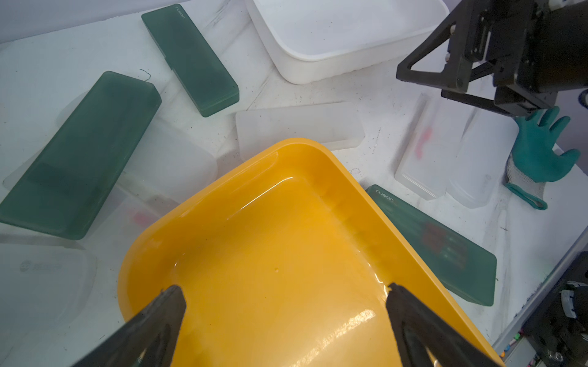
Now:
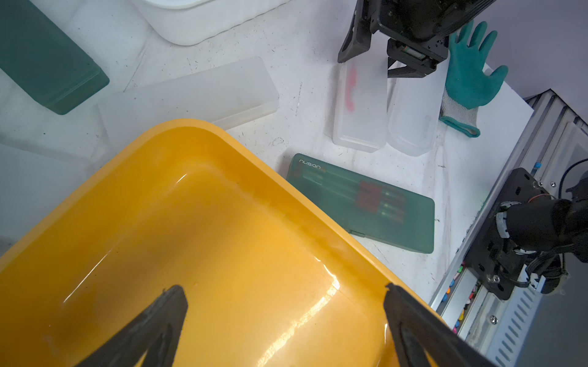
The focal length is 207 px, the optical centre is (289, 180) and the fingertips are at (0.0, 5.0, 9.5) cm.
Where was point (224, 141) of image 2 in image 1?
[330, 160]
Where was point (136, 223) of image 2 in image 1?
[240, 209]
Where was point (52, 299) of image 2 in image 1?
[180, 247]
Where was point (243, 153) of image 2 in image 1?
[344, 173]
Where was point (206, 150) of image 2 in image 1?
[306, 165]
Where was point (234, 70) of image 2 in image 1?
[332, 109]
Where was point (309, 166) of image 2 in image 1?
[383, 197]
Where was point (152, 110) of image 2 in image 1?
[270, 127]
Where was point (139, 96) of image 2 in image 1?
[263, 115]
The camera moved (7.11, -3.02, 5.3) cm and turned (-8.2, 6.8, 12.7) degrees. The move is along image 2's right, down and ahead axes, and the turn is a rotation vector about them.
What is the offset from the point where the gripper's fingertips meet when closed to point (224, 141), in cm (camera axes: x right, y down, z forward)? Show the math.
Match in image 1: (330, 160)
Lens distortion: small
With the camera's turn undone = (330, 160) rotated by (8.2, -6.8, -12.7) degrees = (297, 124)
Parallax in x = 297 - 224 = 73 px
Pixels from centre = 297 - 289 = 8 px
Depth = (focal length * move right - pixels from centre * move ahead) / parallax = (207 * 7.11 - 8 * 5.3) / 73 = (1471.77 - 42.4) / 73 = 1429.37 / 73 = 19.6 cm
Right of the camera: about -6.2 cm
Down from the camera: about -3.5 cm
From the fingertips = (right, down, depth) - fingertips = (-6.2, -3.5, 19.6) - (0.0, 5.0, 9.5) = (-6.2, -8.5, 10.1) cm
Between the fingers? no
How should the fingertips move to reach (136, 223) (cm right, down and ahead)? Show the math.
Match in image 1: (240, 209)
Lens distortion: small
With the camera's turn undone = (240, 209) rotated by (8.2, -6.8, -12.7) degrees = (219, 193)
Parallax in x = 219 - 136 = 83 px
Pixels from centre = 219 - 289 = -70 px
Depth = (focal length * move right - pixels from centre * move ahead) / parallax = (207 * 7.11 - (-70) * 5.3) / 83 = (1471.77 - (-371)) / 83 = 1842.77 / 83 = 22.2 cm
Right of the camera: about -16.5 cm
Down from the camera: about 4.3 cm
From the fingertips = (right, down, depth) - fingertips = (-16.5, 4.3, 22.2) - (0.0, 5.0, 9.5) = (-16.5, -0.7, 12.7) cm
Between the fingers? no
